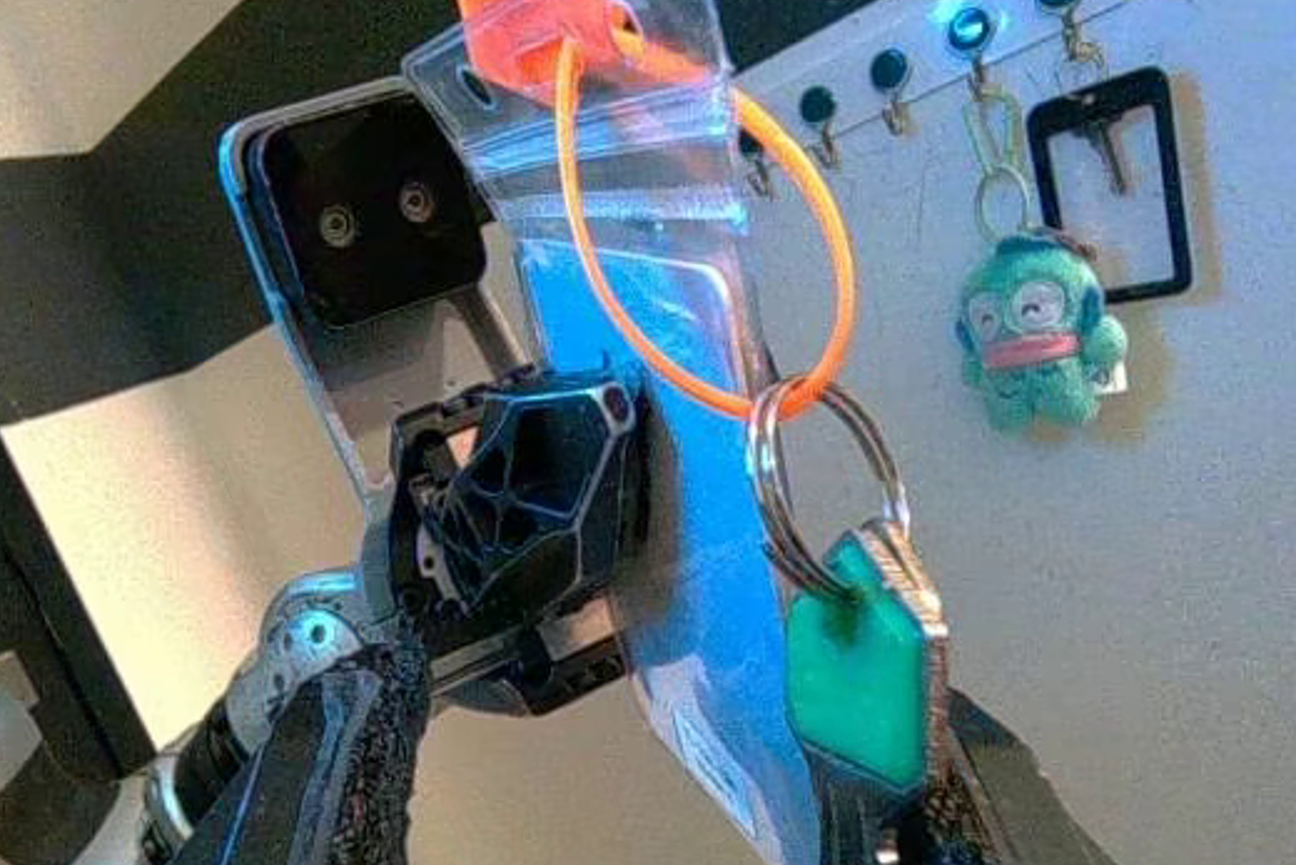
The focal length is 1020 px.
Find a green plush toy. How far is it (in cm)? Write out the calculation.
Position in the image: (1025, 332)
Edge pixels: (992, 245), (1079, 425)
Size in pixels = sqrt((1079 - 992)**2 + (425 - 245)**2) = 200 px
Physical size ~ 9.5 cm
Distance = focal length * physical size / size in pixels = 1020 * 9.5 / 200 = 48.5 cm
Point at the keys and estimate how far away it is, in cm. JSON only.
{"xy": [861, 714], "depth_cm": 7.9}
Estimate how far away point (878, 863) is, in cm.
8.0
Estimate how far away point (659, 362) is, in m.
0.09
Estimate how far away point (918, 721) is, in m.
0.08
